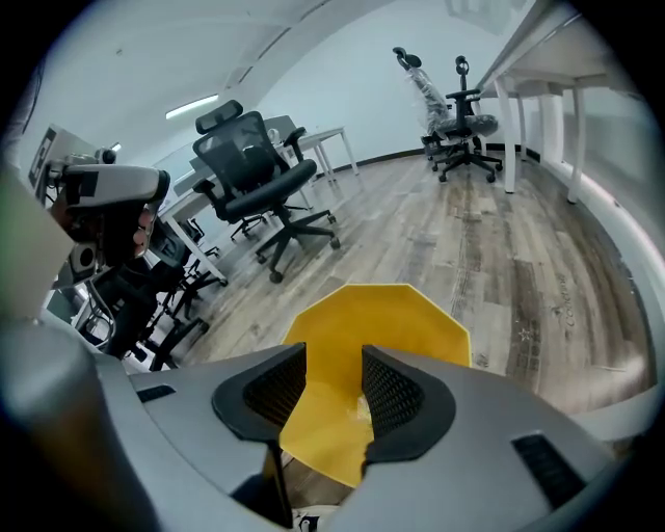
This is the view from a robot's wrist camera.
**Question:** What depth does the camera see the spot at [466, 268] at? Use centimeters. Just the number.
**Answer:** 45.5

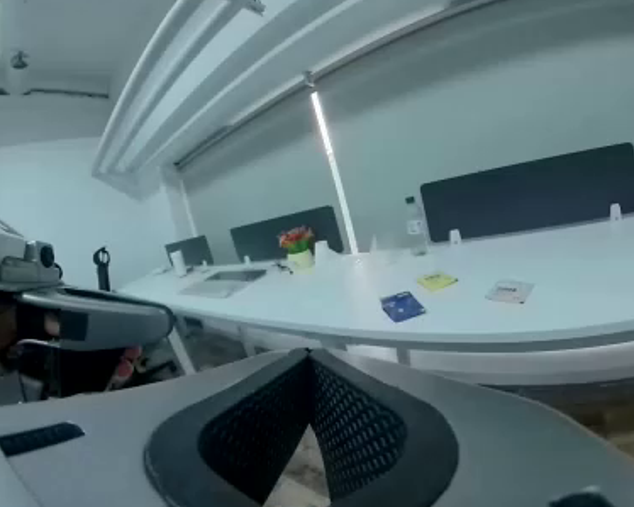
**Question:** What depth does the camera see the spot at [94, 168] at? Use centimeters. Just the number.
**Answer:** 217.7

